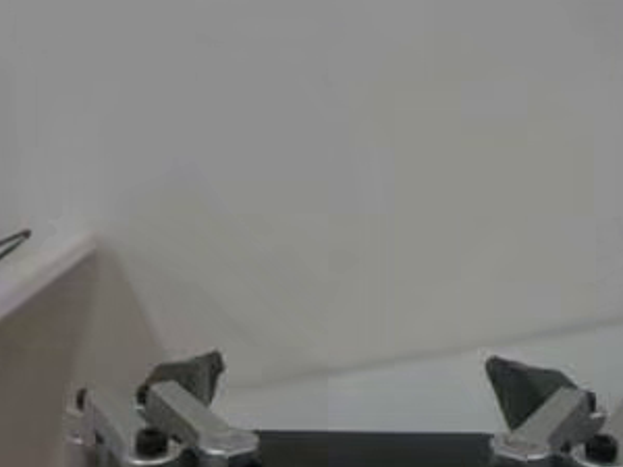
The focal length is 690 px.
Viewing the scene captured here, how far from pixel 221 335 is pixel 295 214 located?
15.6cm

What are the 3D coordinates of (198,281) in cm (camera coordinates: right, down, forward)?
(-11.7, 4.9, 71.6)

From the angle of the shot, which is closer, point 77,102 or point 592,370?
point 592,370

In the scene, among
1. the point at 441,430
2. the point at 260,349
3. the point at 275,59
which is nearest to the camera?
the point at 441,430

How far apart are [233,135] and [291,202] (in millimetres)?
86

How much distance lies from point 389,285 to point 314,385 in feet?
0.428

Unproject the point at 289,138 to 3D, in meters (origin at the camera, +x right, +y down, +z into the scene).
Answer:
(-0.021, -0.093, 0.660)

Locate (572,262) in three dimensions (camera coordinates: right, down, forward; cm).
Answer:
(25.3, 2.8, 65.7)

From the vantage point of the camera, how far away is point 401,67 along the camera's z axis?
62.7cm

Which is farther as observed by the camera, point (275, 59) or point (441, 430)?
point (275, 59)

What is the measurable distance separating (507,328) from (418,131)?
218mm

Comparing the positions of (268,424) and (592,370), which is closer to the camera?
(592,370)

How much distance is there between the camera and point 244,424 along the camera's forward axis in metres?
0.677

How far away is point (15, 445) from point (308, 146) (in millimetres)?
484

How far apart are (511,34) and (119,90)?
0.377 meters

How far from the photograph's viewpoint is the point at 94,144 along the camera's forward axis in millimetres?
688

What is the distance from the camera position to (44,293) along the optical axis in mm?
743

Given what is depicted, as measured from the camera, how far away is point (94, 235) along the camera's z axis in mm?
717

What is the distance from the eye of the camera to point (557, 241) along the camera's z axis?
2.145ft

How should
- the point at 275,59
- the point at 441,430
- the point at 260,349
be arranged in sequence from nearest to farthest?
1. the point at 441,430
2. the point at 275,59
3. the point at 260,349

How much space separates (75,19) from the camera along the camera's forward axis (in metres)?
0.654

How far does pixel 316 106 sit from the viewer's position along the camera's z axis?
64.8 centimetres

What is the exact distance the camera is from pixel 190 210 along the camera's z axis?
69.5cm
